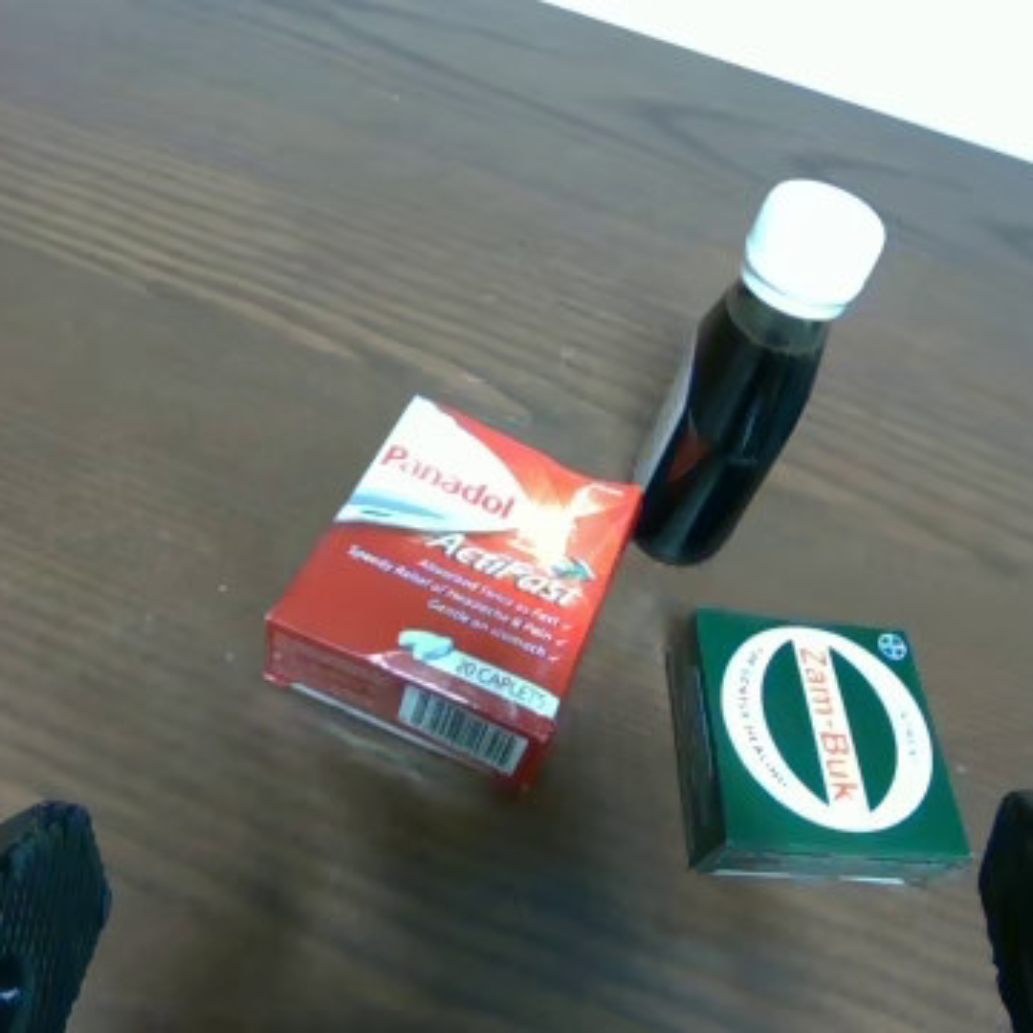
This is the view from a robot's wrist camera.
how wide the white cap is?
30 millimetres.
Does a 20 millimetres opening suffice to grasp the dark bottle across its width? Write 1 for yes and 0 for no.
0
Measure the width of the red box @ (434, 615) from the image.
69 millimetres.
